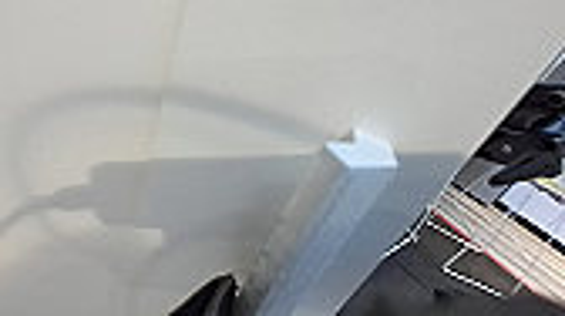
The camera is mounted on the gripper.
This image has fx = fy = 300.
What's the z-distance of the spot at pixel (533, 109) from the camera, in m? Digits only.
0.311
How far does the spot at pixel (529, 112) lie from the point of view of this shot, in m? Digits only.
0.311
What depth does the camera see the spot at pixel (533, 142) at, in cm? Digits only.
29.9
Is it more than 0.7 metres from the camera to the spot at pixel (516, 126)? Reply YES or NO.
NO
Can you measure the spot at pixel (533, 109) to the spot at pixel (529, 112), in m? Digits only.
0.005
